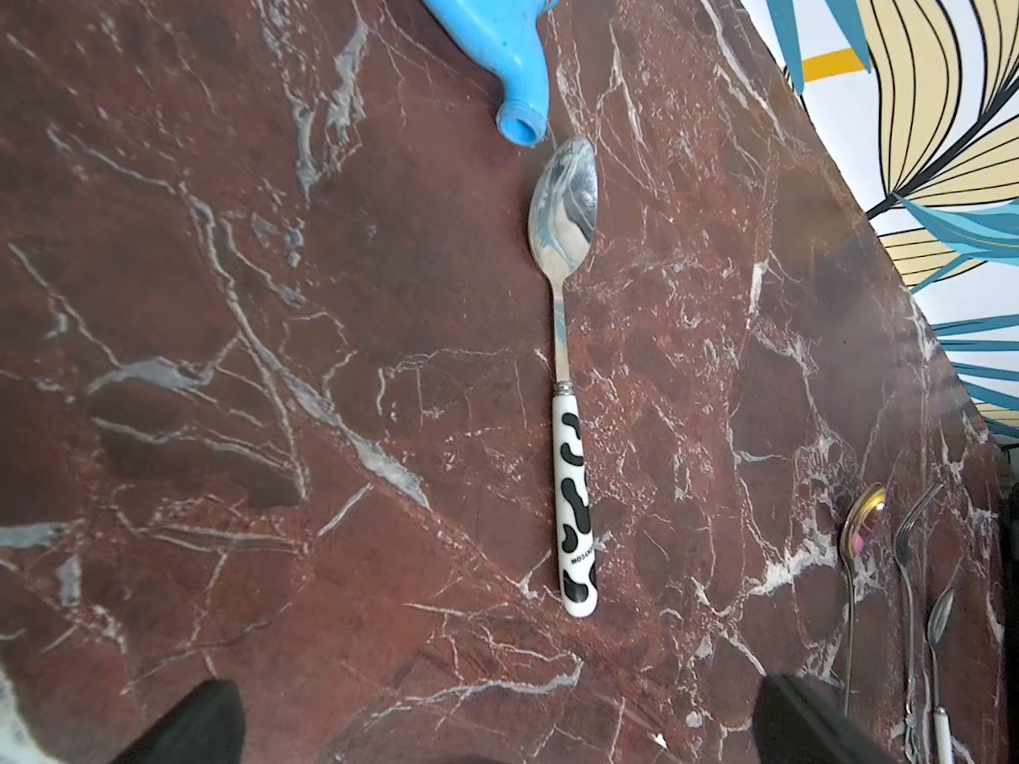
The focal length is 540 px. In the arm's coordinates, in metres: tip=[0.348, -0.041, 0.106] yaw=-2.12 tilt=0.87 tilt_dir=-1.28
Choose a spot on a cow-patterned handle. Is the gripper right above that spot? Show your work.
Cow-patterned handle: at (571, 497)
Spot straight below the gripper: (313, 603)
Offset right in the image ~ 0.098 m
Offset up in the image ~ 0.028 m
Image right, in the arm's axes = (cos(yaw), sin(yaw)) = (cos(-2.12), sin(-2.12)) = (-0.522, -0.853)
Image up, in the arm's axes = (-sin(yaw), cos(yaw)) = (0.853, -0.522)
Move = offset right * image right + offset up * image up = 0.098 * (-0.522, -0.853) + 0.028 * (0.853, -0.522) = (-0.027, -0.098) m
Goal = tip + move = (0.348, -0.041) + (-0.027, -0.098) = (0.321, -0.139) m
Distance to move = sqrt((-0.027)**2 + (-0.098)**2) = 0.102 m
Lined up (within 0.02 m)? 0.102 >= 0.02, so no
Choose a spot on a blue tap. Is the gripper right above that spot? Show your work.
Blue tap: at (485, 0)
Spot straight below the gripper: (313, 603)
Offset right in the image ~ 0.045 m
Offset up in the image ~ 0.197 m
Image right, in the arm's axes = (cos(yaw), sin(yaw)) = (cos(-2.12), sin(-2.12)) = (-0.522, -0.853)
Image up, in the arm's axes = (-sin(yaw), cos(yaw)) = (0.853, -0.522)
Move = offset right * image right + offset up * image up = 0.045 * (-0.522, -0.853) + 0.197 * (0.853, -0.522) = (0.145, -0.141) m
Goal = tip + move = (0.348, -0.041) + (0.145, -0.141) = (0.493, -0.182) m
Distance to move = sqrt(0.145**2 + (-0.141)**2) = 0.202 m
Lined up (within 0.02 m)? 0.202 >= 0.02, so no
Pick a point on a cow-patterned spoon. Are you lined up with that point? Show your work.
Cow-patterned spoon: at (560, 225)
Spot straight below the gripper: (313, 603)
Offset right in the image ~ 0.088 m
Offset up in the image ~ 0.131 m
Image right, in the arm's axes = (cos(yaw), sin(yaw)) = (cos(-2.12), sin(-2.12)) = (-0.522, -0.853)
Image up, in the arm's axes = (-sin(yaw), cos(yaw)) = (0.853, -0.522)
Move = offset right * image right + offset up * image up = 0.088 * (-0.522, -0.853) + 0.131 * (0.853, -0.522) = (0.066, -0.143) m
Goal = tip + move = (0.348, -0.041) + (0.066, -0.143) = (0.414, -0.184) m
Distance to move = sqrt(0.066**2 + (-0.143)**2) = 0.157 m
Lined up (within 0.02 m)? 0.157 >= 0.02, so no
